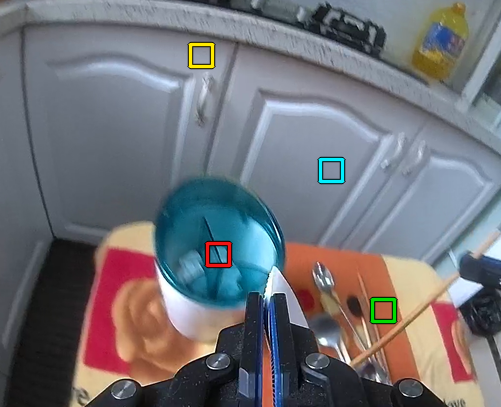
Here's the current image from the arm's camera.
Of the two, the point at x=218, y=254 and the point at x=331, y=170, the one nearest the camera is the point at x=218, y=254.
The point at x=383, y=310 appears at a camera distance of 41.0 cm.
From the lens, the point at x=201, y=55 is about 50.8 cm away.
